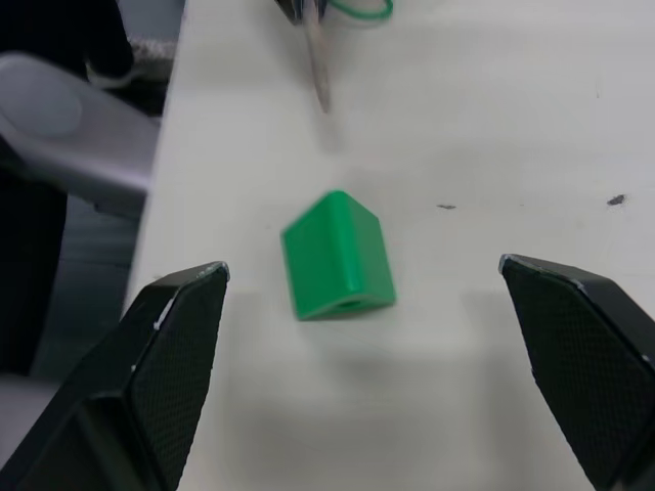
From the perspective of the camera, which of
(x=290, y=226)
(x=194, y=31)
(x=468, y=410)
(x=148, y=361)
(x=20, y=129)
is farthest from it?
(x=20, y=129)

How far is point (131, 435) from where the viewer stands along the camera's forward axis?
0.057m

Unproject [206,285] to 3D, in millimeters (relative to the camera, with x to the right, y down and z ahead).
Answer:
(-25, 9, 85)

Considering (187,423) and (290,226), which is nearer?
(187,423)

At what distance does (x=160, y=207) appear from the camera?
134 millimetres

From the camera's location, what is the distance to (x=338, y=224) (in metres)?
0.107

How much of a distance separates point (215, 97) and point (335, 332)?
9.8 cm

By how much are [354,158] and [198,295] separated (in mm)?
82

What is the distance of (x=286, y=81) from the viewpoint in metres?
0.154

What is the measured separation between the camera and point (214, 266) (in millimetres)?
96

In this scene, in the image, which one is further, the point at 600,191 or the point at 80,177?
the point at 80,177

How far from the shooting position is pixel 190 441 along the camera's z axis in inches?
3.03

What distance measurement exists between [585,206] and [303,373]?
0.111 meters

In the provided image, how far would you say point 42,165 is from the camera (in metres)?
0.276

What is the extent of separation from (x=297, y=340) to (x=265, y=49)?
4.52 inches

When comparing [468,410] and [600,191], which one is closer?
[468,410]

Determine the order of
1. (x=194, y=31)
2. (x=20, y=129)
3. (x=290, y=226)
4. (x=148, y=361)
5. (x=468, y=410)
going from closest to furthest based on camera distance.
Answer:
1. (x=148, y=361)
2. (x=468, y=410)
3. (x=290, y=226)
4. (x=194, y=31)
5. (x=20, y=129)

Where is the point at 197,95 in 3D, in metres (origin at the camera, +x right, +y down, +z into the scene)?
(-0.049, -0.055, 0.151)

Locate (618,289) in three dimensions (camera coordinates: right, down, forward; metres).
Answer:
(0.052, 0.009, 0.071)

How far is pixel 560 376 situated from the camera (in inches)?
3.04

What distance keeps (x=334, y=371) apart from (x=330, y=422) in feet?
0.045

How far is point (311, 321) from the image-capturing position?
0.121 metres

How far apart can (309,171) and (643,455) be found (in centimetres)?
11.2
